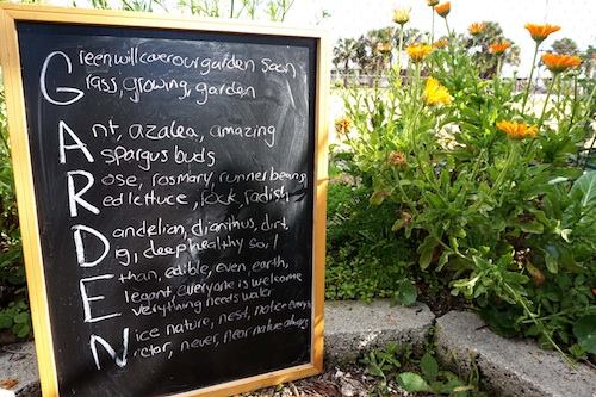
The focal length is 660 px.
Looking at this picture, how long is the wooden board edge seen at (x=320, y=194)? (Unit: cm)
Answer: Approx. 57.9 centimetres.
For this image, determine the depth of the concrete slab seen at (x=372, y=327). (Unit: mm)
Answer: Approx. 1242 millimetres.
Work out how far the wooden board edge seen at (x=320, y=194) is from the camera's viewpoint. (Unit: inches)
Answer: Approx. 45.6 inches.
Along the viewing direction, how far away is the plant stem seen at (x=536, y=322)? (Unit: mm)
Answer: Approx. 1114 millimetres.
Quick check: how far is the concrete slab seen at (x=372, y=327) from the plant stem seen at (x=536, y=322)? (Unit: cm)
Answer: Approx. 29.3 centimetres.
